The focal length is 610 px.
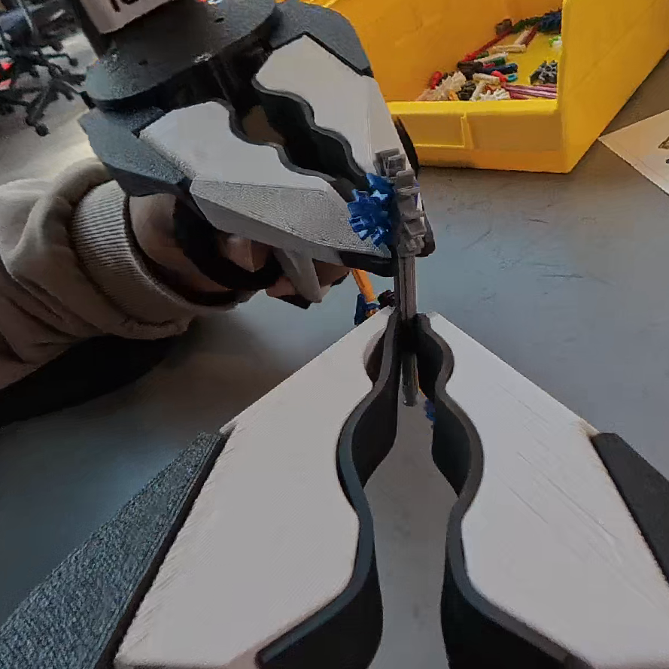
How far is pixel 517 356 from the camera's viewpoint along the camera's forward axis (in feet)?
0.90

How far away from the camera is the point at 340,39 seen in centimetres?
20.5

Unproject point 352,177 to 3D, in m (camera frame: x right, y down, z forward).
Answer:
(0.007, -0.040, 0.162)

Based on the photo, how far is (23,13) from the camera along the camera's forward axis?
3.81 m

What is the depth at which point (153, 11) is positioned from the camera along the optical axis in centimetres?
24.6

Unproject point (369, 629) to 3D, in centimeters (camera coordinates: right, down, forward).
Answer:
(0.5, 3.8, 7.5)

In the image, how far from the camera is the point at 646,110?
0.40m

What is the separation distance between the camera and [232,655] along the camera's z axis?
2.53 inches

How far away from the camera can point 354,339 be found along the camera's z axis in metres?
0.12

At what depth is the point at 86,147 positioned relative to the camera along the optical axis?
139.67 inches

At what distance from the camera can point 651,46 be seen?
1.369ft

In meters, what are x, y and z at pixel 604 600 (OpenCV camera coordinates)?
(0.032, 0.031, 0.064)
